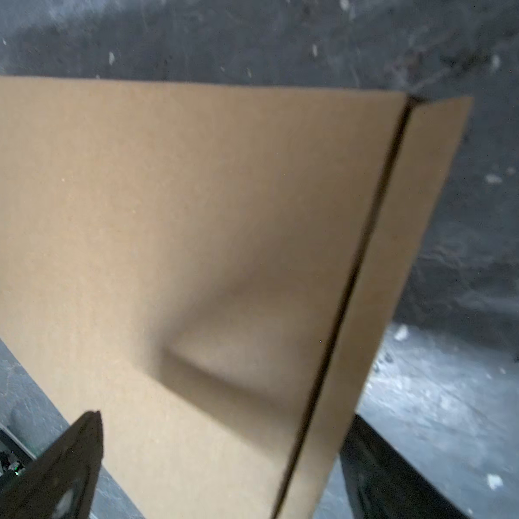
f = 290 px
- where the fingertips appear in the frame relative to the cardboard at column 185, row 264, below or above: below
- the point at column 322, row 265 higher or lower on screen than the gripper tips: higher
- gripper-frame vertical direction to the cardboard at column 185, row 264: up
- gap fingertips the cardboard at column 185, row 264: 0.05 meters
